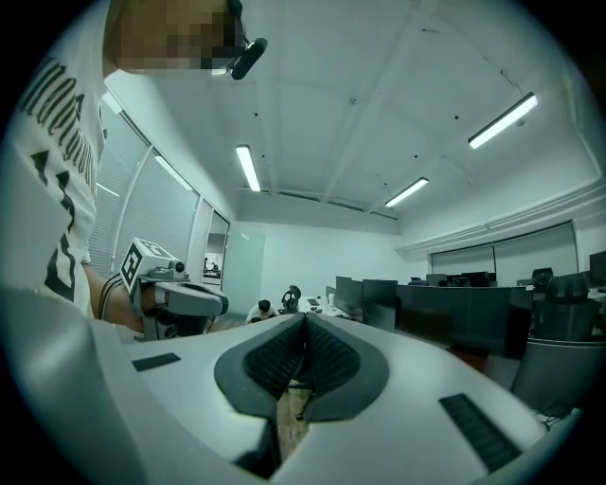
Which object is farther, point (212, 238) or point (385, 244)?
point (385, 244)

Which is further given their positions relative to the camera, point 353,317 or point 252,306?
point 252,306

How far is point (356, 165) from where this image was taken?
278.7 cm

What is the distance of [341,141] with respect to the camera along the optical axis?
2280mm

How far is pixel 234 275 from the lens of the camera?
126.06 inches

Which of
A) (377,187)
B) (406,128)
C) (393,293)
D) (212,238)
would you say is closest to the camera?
(393,293)

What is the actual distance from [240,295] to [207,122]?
11.736 ft

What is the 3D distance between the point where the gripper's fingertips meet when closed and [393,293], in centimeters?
133.3

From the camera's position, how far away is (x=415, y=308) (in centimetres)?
54.0

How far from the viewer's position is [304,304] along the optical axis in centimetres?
212.7

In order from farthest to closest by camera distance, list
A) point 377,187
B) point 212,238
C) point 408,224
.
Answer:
point 408,224 → point 377,187 → point 212,238

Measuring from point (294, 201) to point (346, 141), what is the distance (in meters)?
2.175

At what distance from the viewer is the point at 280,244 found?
11.817 feet

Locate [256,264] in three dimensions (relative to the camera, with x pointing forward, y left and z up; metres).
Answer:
(3.372, 1.203, -0.554)

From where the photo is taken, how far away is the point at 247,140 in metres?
2.395

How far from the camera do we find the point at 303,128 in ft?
6.879

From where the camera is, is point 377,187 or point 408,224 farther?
point 408,224

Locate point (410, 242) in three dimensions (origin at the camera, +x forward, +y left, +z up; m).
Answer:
(3.837, -3.255, 0.005)

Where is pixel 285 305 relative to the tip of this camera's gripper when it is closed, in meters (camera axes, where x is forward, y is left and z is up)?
(0.976, 0.151, -0.454)

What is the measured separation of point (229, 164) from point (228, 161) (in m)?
0.077

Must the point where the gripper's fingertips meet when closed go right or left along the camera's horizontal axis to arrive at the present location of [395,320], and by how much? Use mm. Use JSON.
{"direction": "right", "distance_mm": 503}

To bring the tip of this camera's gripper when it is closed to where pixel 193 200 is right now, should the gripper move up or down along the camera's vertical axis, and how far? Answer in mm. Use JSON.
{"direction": "up", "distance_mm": 712}

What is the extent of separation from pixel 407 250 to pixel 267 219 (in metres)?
4.277

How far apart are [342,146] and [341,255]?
2.584 metres

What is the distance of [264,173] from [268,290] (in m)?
2.959

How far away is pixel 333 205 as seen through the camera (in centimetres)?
416.1

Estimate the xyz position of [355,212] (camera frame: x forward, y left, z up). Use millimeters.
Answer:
(4202, -1547, 908)
